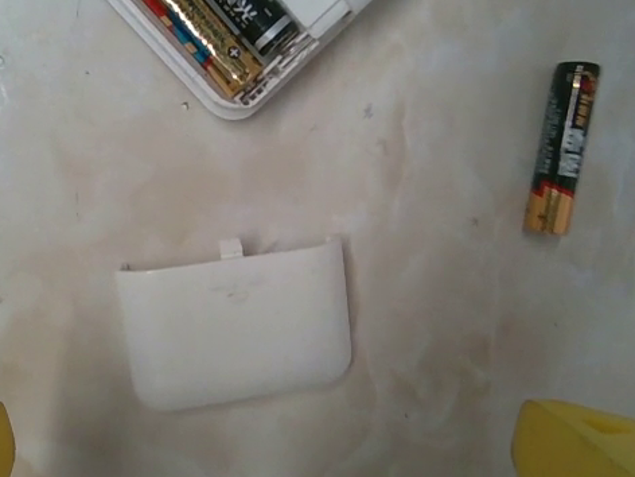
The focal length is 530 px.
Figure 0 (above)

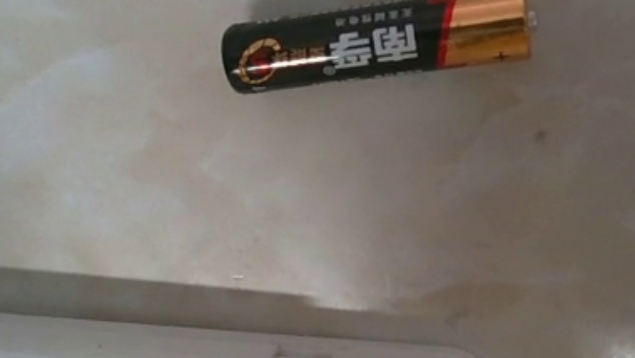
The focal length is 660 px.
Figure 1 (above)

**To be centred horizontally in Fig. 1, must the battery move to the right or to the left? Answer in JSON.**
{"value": "left"}

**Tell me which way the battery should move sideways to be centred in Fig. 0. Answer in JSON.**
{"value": "left"}

